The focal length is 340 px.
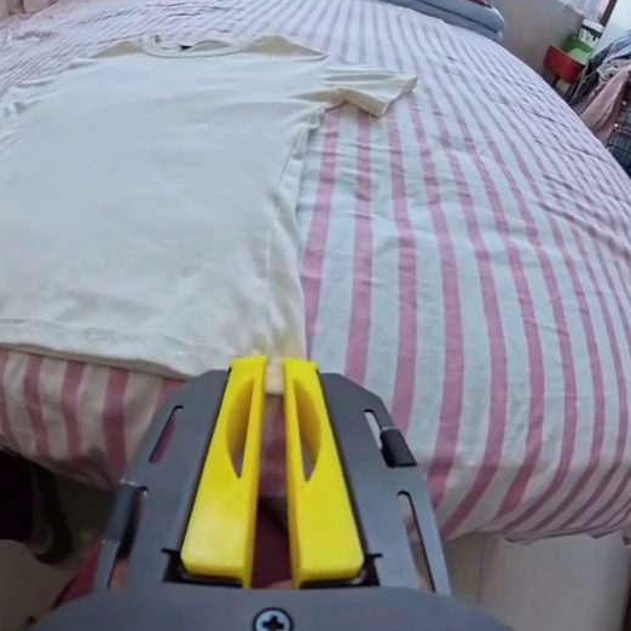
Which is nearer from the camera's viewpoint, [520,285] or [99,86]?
[520,285]

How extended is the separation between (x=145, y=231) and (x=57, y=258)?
93mm

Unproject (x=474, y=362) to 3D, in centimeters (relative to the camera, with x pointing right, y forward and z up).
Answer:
(13.9, 27.8, -3.7)

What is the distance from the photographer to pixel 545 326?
0.306 metres

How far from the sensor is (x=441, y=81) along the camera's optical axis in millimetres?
669

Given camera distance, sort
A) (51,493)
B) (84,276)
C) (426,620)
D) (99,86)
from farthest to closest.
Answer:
(51,493), (99,86), (84,276), (426,620)

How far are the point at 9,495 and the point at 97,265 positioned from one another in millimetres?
697

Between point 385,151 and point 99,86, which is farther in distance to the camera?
point 99,86

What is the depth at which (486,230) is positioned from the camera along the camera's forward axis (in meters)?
0.376

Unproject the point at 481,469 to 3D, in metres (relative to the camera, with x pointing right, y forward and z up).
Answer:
(0.140, 0.243, -0.120)

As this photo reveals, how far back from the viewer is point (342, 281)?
0.294 metres

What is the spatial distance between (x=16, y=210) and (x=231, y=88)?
37.7 cm

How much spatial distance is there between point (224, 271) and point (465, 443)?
24.5 cm

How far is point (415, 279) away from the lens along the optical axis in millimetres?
312

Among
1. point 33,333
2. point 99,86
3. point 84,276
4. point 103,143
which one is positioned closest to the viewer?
point 33,333

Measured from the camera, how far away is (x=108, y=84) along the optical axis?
49.2cm

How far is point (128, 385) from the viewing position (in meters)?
0.224

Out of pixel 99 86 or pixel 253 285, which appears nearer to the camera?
pixel 253 285

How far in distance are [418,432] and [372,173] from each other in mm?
309

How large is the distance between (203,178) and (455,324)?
0.298 metres

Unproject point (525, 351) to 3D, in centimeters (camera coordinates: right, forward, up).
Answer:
(19.9, 28.9, -2.7)

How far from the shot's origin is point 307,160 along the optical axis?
0.406 metres

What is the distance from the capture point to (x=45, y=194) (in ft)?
1.040
